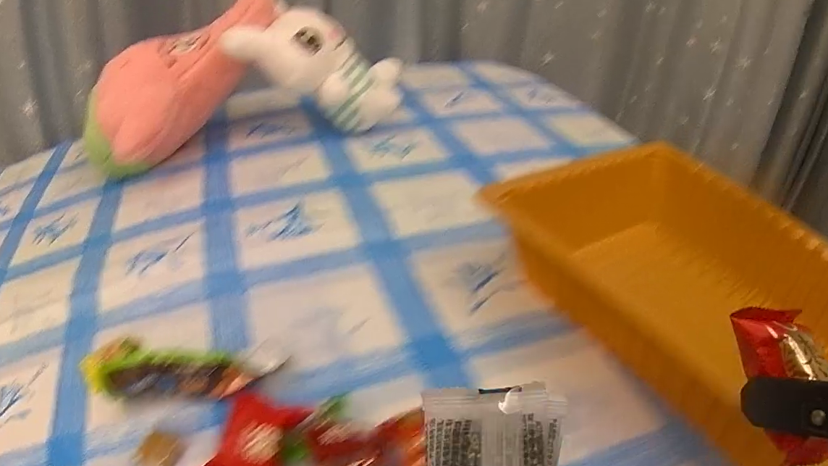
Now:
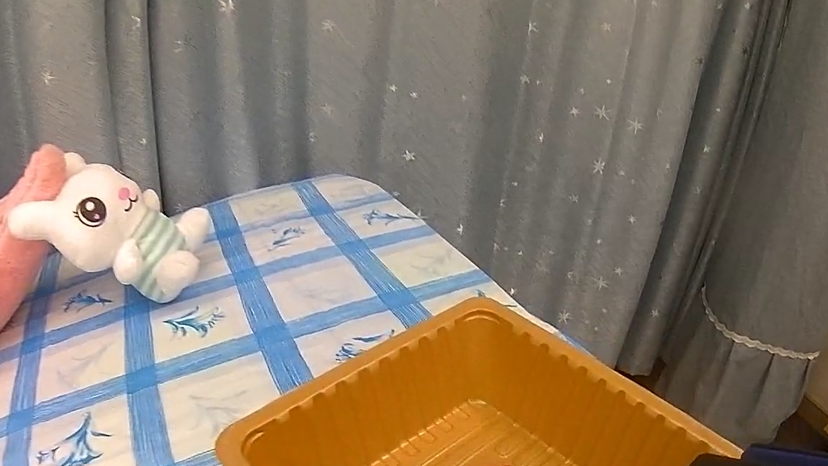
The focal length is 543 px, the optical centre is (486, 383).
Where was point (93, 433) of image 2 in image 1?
[306, 213]
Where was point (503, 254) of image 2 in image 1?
hidden
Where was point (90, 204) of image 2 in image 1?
[310, 33]
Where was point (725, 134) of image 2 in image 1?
[822, 82]
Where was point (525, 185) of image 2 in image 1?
[641, 101]
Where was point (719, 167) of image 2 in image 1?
[814, 112]
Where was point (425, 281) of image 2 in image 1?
[593, 142]
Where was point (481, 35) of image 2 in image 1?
out of view
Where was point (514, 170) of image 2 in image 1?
[634, 86]
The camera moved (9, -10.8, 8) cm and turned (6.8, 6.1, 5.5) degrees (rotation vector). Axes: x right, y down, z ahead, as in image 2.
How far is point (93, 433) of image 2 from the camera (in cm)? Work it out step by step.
Same point in image 1: (306, 213)
Lens distortion: too large to triangulate
Depth ~ 32.2 cm
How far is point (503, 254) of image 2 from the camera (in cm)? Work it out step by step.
Same point in image 1: hidden, so can't triangulate
Depth ~ 114.9 cm
